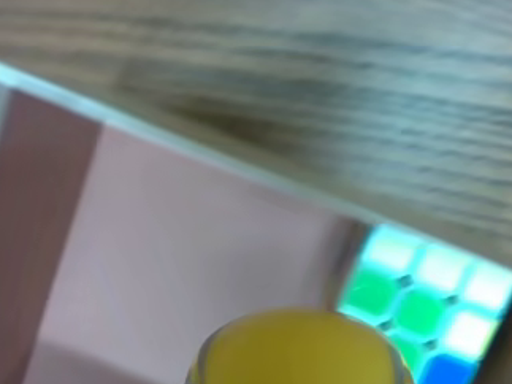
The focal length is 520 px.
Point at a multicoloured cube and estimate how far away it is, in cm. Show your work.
Location: (424, 292)
Edge pixels: (351, 275), (489, 343)
Apparent size = √((489 − 351)² + (343 − 275)²) = 154 px
Real size ≈ 5.6 cm
Depth = focal length × real size ÷ apparent size = 520 × 5.6 ÷ 154 = 18.9 cm
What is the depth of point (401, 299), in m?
0.186
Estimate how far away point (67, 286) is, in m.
0.252
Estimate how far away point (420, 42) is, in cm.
22.4
